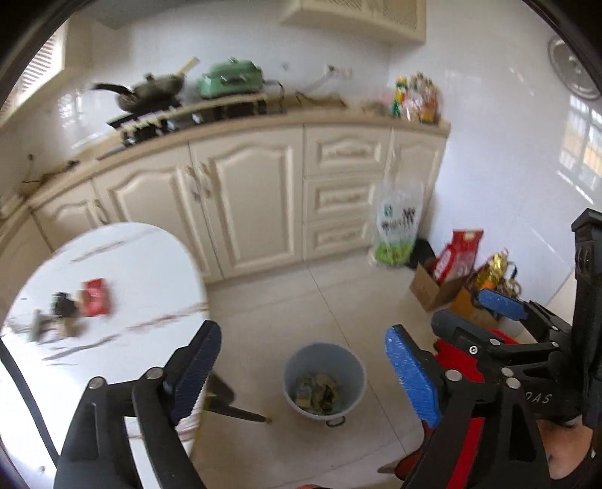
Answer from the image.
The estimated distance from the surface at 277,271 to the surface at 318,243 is 26 centimetres.
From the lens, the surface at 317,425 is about 73 centimetres away.
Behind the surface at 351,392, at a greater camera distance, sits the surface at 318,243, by 44 centimetres.
